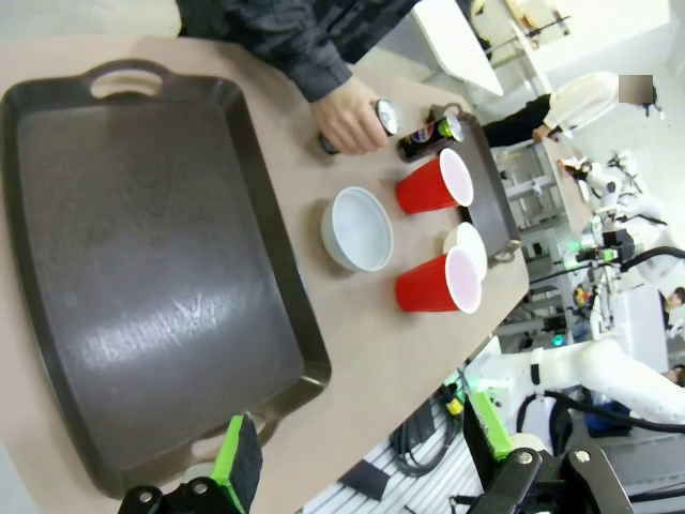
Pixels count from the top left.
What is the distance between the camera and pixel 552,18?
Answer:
395.0 centimetres.
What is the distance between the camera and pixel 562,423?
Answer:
244.0 centimetres.
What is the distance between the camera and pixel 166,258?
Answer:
37.1 centimetres.
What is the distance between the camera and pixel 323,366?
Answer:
45.6 centimetres.
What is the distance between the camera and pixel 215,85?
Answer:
43.2 centimetres.
